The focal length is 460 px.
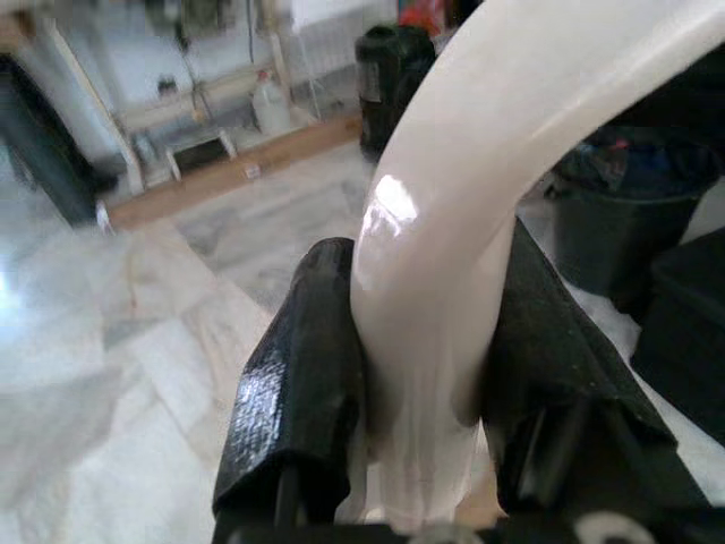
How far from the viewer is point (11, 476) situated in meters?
0.891

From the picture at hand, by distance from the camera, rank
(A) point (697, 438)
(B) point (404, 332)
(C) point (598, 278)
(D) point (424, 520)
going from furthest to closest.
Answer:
(C) point (598, 278) > (A) point (697, 438) > (D) point (424, 520) > (B) point (404, 332)

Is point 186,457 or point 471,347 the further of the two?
point 186,457

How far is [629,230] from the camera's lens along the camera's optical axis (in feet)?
2.787

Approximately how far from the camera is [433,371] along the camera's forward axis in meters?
0.065

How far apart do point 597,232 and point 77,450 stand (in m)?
1.116

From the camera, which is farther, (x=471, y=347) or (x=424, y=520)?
(x=424, y=520)

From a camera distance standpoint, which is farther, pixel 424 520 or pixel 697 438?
pixel 697 438

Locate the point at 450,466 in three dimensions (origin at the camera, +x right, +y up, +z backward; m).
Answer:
(0.016, -0.037, -0.083)

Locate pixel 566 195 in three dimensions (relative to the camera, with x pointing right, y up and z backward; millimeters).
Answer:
(405, 134, -911)

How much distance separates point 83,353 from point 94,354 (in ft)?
0.121

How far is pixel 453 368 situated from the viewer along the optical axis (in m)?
0.065

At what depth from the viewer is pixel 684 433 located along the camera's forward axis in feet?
2.518

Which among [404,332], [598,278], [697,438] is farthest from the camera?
[598,278]

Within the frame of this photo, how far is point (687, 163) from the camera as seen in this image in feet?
2.772

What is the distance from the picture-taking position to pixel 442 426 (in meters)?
0.074

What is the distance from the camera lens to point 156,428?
0.909 metres

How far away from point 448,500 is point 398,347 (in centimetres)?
4.7

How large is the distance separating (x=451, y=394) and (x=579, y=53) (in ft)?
0.188

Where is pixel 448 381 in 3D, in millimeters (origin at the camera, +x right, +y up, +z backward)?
(12, -17, -66)

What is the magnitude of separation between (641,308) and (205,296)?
3.311ft

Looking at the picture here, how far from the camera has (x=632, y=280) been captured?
2.929ft
